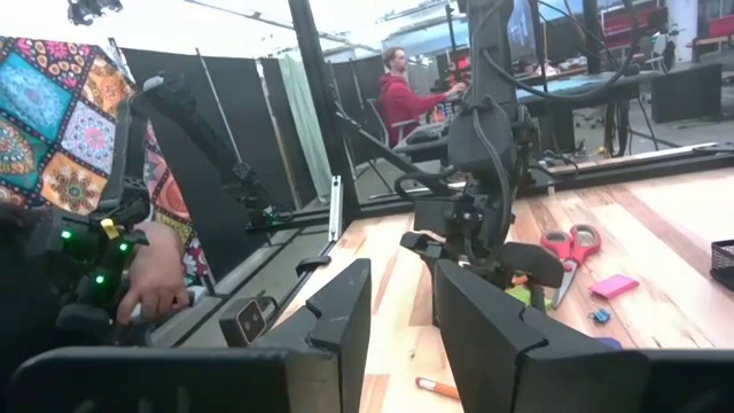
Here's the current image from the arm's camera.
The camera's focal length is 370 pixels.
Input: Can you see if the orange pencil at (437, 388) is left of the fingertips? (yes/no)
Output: No.
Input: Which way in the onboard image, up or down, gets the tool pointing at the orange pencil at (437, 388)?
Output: Down.
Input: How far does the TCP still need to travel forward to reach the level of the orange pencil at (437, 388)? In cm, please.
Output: 15.1 centimetres.
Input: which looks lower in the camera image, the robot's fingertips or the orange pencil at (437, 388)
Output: The orange pencil at (437, 388).
